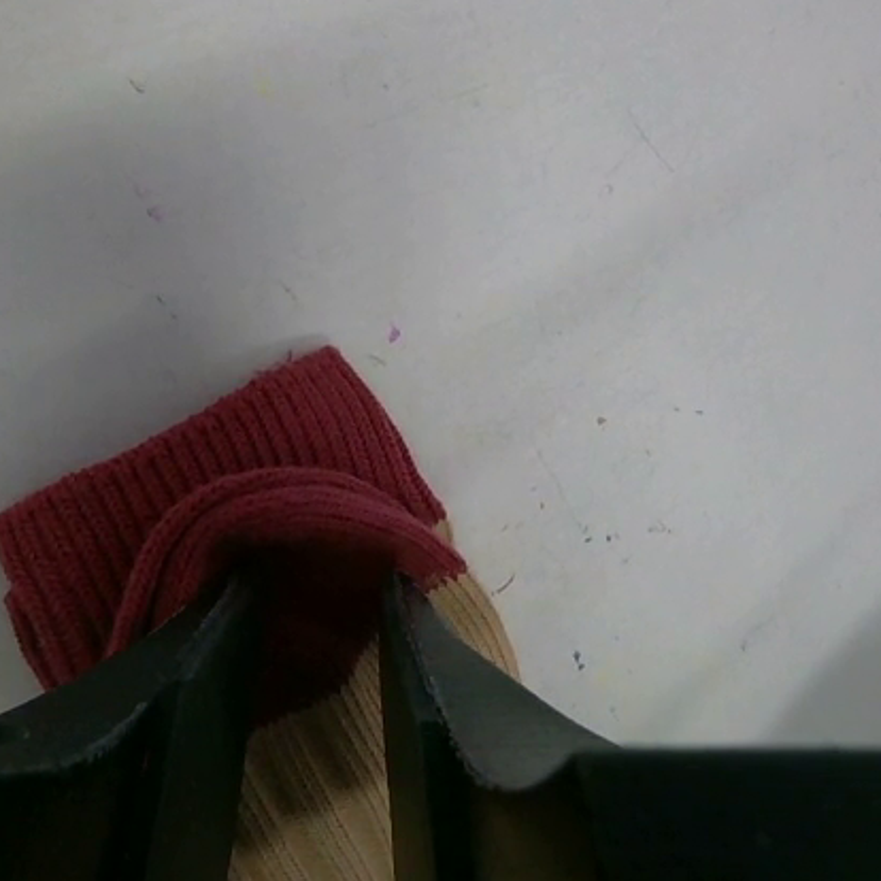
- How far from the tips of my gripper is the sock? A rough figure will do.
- 2 centimetres
